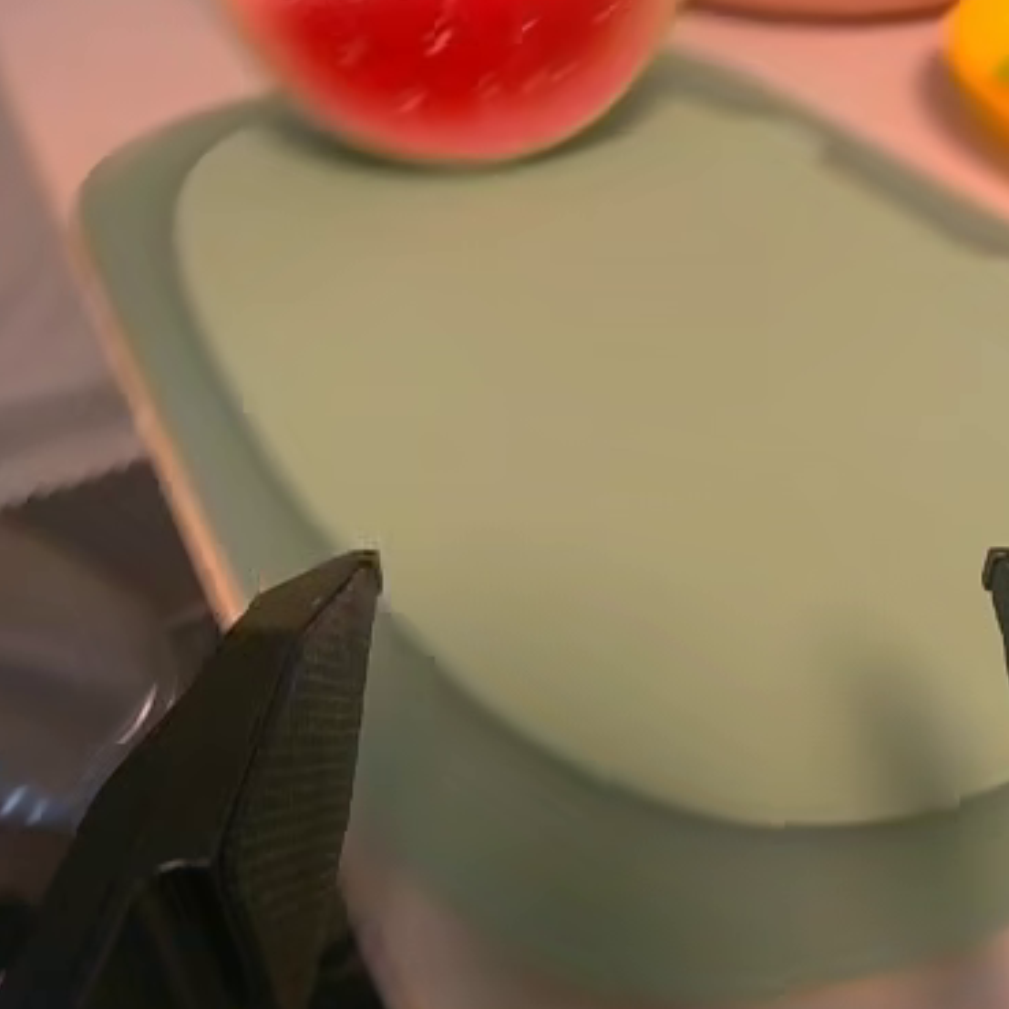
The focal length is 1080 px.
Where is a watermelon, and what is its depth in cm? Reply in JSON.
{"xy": [466, 39], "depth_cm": 29.2}
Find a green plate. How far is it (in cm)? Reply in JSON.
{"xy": [684, 403], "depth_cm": 23.9}
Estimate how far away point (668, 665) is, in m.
0.190
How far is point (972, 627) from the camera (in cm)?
19.4
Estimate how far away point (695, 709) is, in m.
0.184
